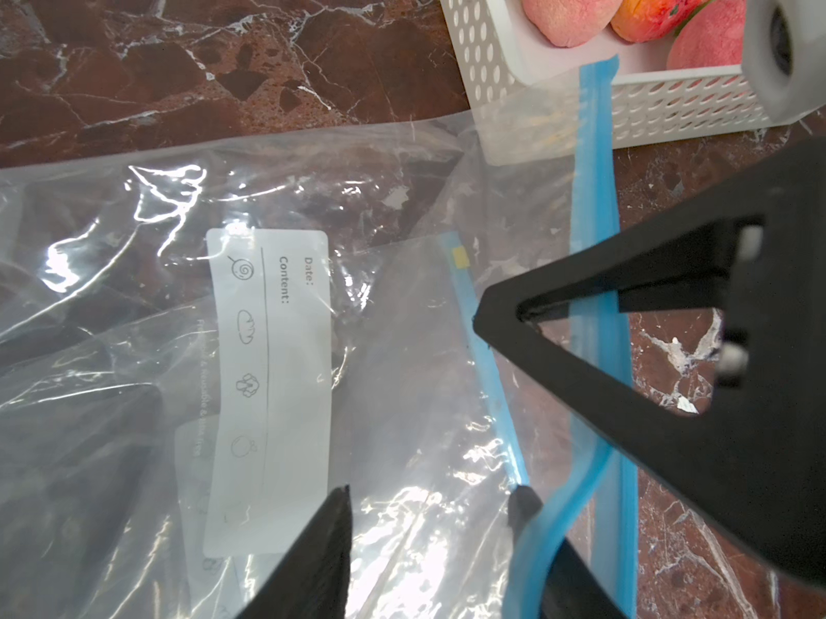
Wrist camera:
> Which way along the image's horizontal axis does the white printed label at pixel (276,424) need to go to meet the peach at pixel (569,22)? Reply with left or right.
right
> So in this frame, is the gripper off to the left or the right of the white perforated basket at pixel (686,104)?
left
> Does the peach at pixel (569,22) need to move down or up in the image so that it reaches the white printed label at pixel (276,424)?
down
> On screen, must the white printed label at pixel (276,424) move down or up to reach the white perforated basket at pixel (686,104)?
up
